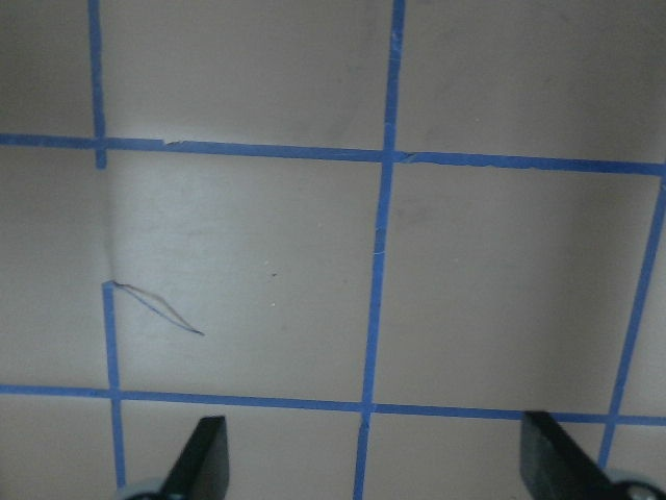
- the surface at (x=381, y=320) distance from viewpoint: 44.9 centimetres
- deeper object, the surface at (x=16, y=418) vs the surface at (x=500, y=74): the surface at (x=16, y=418)
- which farther the surface at (x=402, y=203) vs the surface at (x=453, y=459): the surface at (x=453, y=459)
